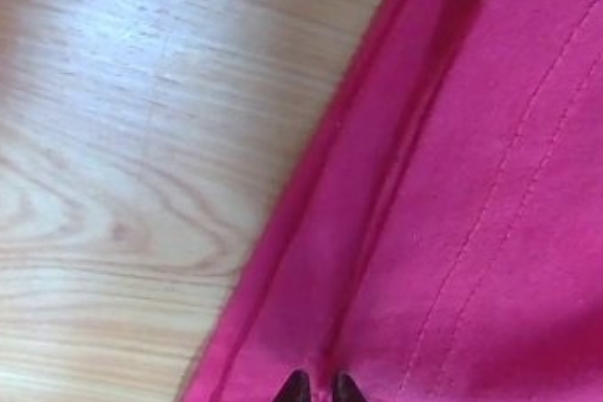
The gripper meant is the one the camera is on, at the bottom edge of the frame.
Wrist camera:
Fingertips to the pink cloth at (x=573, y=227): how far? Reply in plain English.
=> That's about 61 mm.
